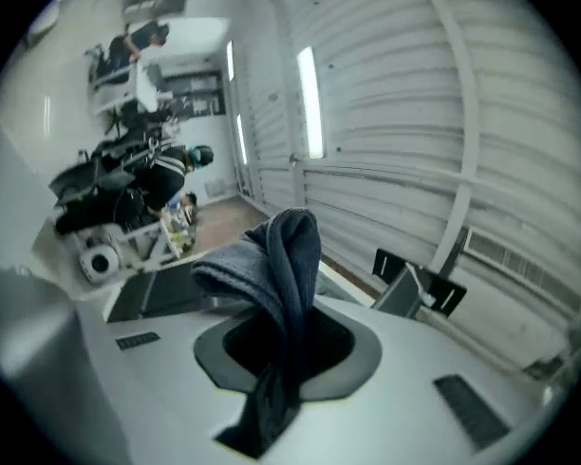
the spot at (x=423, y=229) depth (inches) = 40
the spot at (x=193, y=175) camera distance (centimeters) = 399
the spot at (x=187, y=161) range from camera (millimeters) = 833
